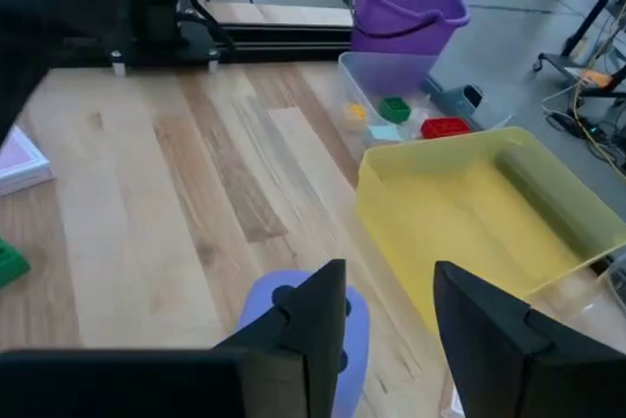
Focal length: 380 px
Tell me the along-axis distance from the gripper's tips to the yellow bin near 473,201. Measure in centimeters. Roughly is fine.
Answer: Along where the gripper points, the separation between its tips and the yellow bin near 473,201 is 34 cm.
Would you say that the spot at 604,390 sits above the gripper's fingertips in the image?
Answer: No.
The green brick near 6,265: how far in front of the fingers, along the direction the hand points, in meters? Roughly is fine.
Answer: To be level with the green brick near 6,265, the gripper must still advance 0.13 m.
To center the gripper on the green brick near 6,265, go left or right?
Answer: In this image, the green brick near 6,265 sits on the gripper's left.
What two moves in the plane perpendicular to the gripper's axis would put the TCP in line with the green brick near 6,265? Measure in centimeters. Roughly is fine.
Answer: Aligning the claw with the green brick near 6,265 in the gripper's frame takes 25 cm left and 7 cm down.
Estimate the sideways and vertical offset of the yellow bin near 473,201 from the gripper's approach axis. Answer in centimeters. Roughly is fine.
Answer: The alignment correction needed for the yellow bin near 473,201 in the gripper's frame is 13 cm right and 10 cm down.
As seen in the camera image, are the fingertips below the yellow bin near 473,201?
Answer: Yes.
